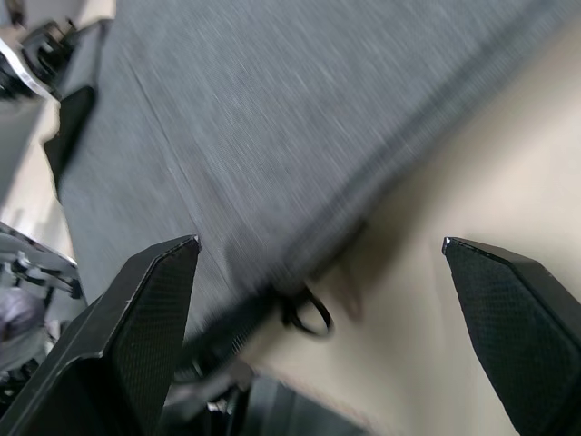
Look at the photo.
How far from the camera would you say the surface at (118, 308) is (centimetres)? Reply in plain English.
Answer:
Depth: 6.3 centimeters.
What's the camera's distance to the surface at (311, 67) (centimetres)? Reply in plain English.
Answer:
Maybe 10.3 centimeters.
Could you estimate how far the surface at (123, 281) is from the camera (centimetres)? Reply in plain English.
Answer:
Roughly 7.0 centimeters.
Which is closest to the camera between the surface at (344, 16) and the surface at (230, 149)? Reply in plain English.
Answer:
The surface at (344, 16) is closer to the camera.
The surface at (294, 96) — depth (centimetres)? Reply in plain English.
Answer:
The surface at (294, 96) sits about 10.6 centimeters away.
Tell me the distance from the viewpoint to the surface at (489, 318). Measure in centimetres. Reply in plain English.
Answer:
Looks like 8.0 centimeters.
